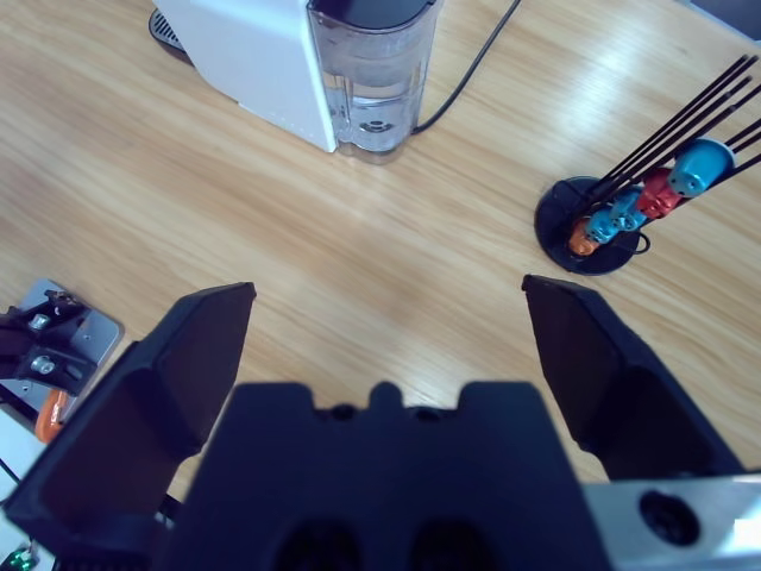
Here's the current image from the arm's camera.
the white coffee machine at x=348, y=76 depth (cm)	28
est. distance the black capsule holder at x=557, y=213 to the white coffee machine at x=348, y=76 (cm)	25
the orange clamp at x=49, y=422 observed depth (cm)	33
